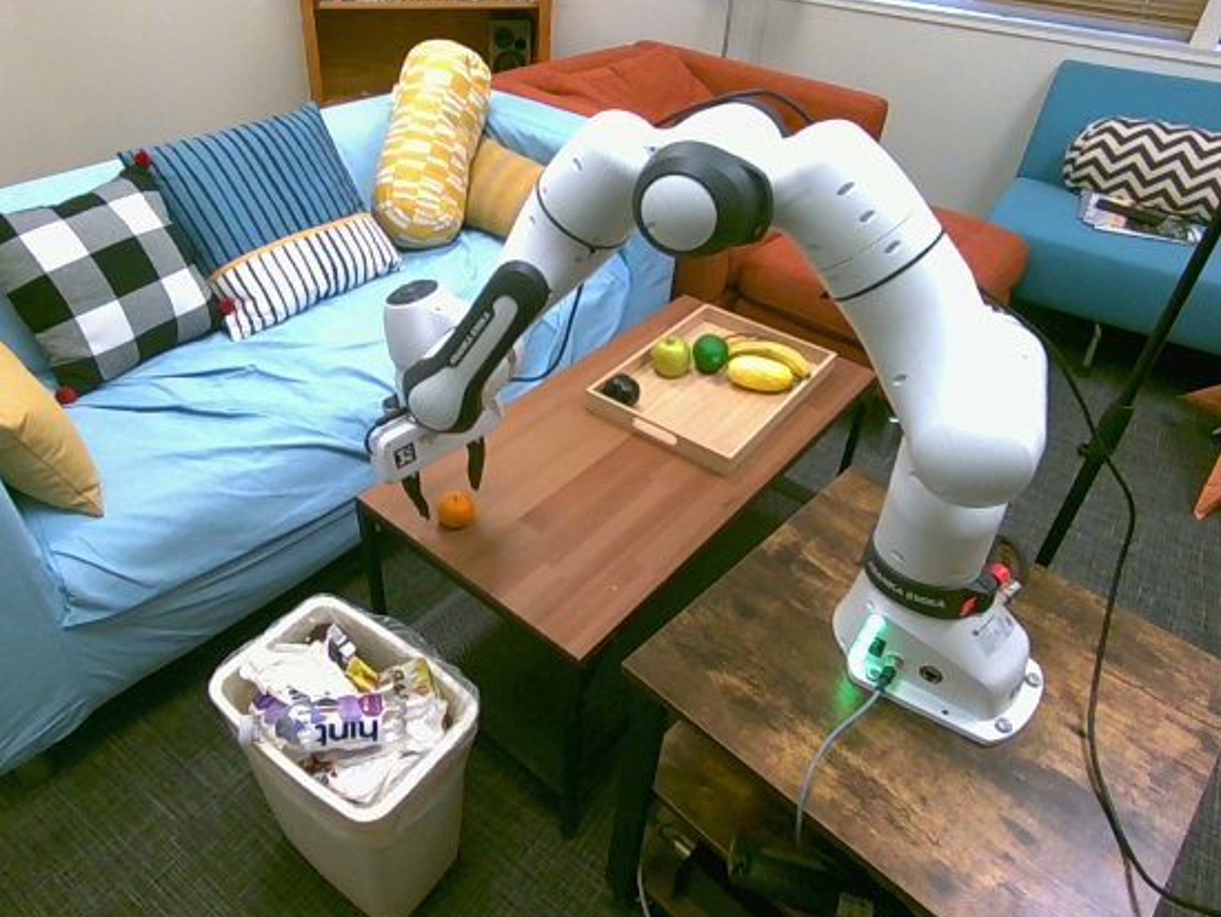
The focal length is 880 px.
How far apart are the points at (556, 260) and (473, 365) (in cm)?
15.1
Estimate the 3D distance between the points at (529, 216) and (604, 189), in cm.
9.5
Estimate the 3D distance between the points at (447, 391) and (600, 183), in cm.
29.2
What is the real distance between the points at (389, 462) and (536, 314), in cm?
34.8
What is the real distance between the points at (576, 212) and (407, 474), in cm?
47.1
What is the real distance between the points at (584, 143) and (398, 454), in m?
0.50
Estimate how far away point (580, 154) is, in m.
0.86
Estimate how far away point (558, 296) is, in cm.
93.1
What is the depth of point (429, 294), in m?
1.07
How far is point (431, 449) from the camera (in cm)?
119.5
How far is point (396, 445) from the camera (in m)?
1.15
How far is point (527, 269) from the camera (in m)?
0.91
